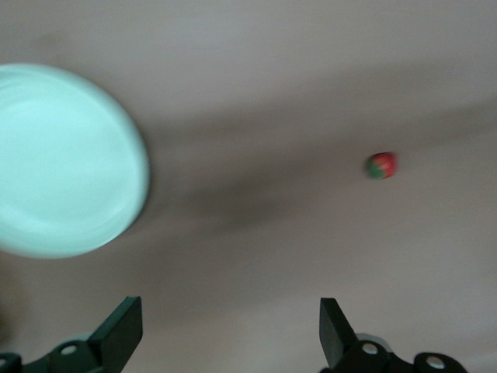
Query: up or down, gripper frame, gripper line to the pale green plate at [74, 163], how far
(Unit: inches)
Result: In the wrist camera image, the vertical offset of the pale green plate at [74, 163] from the gripper's pointing line is 3.0 in up.
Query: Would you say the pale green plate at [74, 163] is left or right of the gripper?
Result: Horizontally, the pale green plate at [74, 163] is offset from the gripper to the left.
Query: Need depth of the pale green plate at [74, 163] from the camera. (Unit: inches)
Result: The pale green plate at [74, 163] is at a depth of 12.8 in.
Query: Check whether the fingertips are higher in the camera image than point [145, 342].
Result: Yes.
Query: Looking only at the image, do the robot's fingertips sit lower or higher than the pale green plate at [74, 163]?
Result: In the image, the robot's fingertips appear lower than the pale green plate at [74, 163].
